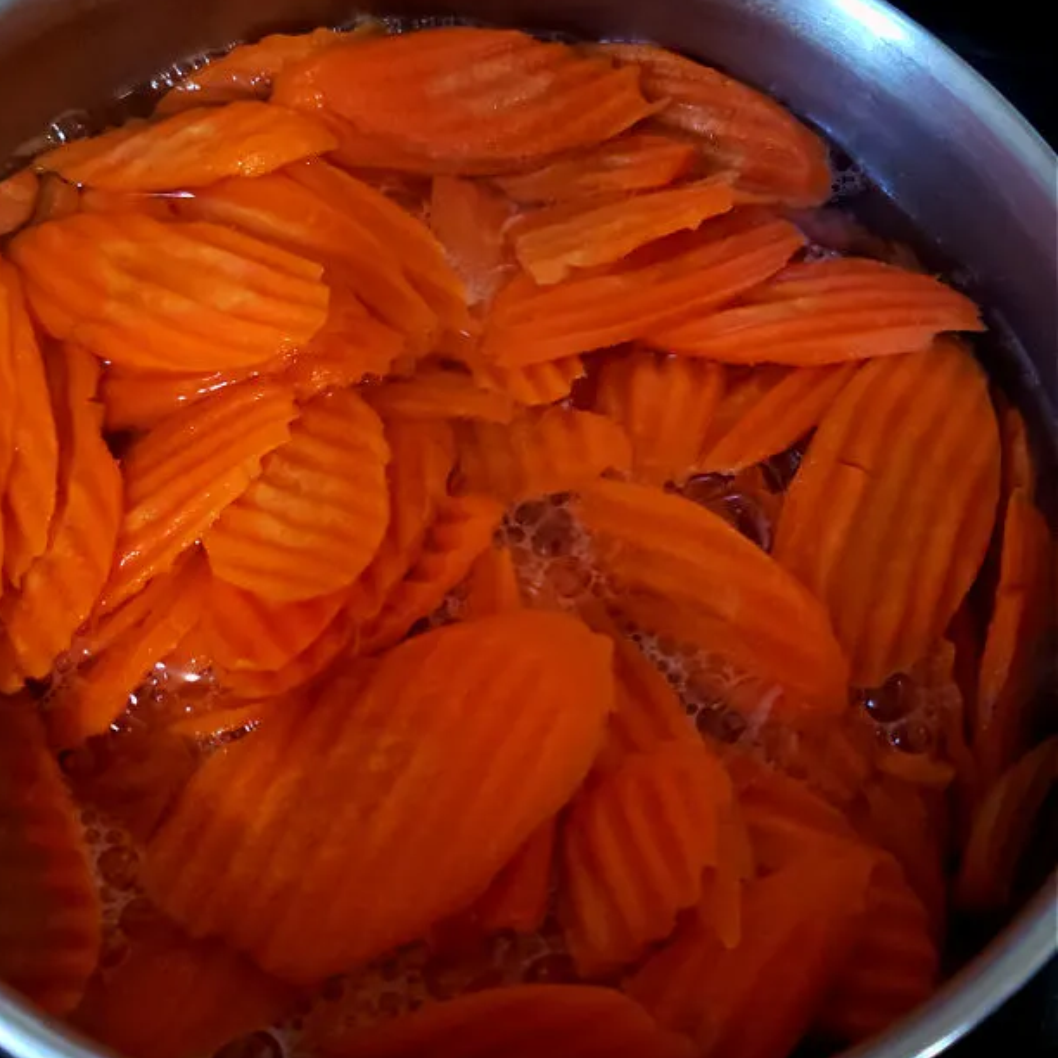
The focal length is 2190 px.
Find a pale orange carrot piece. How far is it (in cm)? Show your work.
Location: (384, 796)
Opposite edges: (177, 920), (605, 654)
Span in pixels = sqrt((605 - 177)^2 + (920 - 654)^2) = 504 px
Physical span: about 7.8 cm
Depth = focal length * physical span / span in pixels = 2190 * 7.8 / 504 = 33.9 cm
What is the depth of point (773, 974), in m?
0.329
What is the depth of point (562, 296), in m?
0.379
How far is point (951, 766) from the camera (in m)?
0.356
